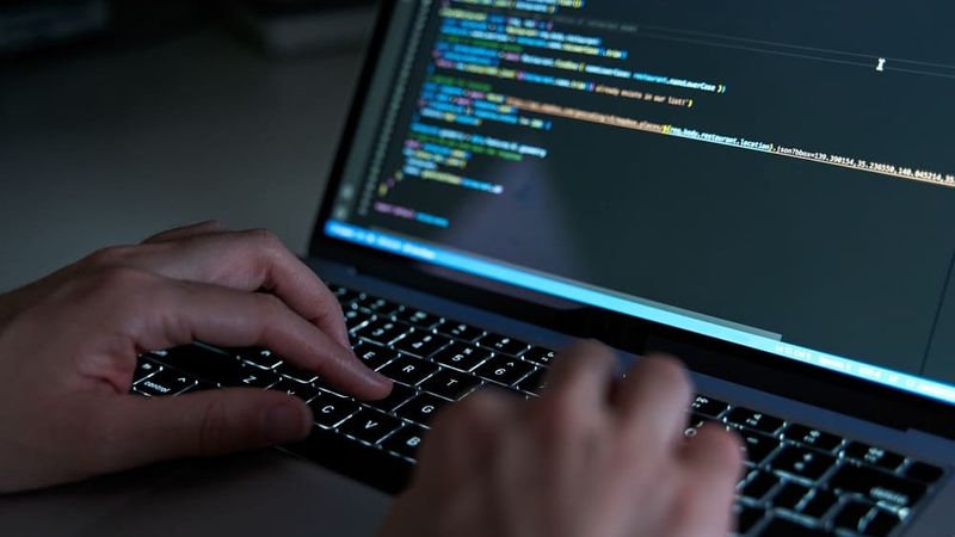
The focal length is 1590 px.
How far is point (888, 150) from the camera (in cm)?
51.7
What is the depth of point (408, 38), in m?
0.63
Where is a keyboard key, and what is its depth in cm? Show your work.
Pixel: (878, 486)
Opposite edges: (832, 476), (923, 495)
Apparent size = √((923 − 832)² + (495 − 476)²) = 93 px
Physical size ≈ 2.7 cm
Distance = focal length × physical size ÷ apparent size = 1590 × 2.7 ÷ 93 = 46.2 cm
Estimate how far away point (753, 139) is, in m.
0.54
